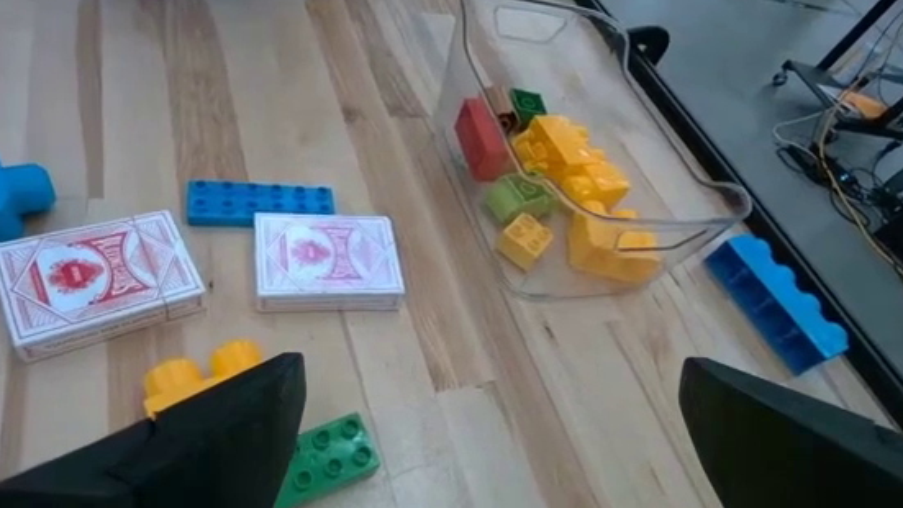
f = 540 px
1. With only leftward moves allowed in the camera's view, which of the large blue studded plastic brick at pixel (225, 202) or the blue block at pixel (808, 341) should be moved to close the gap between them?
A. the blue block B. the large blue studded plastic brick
A.
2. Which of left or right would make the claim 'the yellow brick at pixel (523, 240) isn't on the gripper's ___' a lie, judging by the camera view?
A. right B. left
A.
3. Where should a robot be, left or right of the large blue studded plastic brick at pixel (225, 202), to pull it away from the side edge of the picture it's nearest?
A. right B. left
A.
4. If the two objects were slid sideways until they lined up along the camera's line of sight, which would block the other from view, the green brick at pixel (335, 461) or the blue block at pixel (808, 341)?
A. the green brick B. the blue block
A.
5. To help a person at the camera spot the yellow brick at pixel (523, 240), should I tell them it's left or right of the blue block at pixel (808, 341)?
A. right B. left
B.
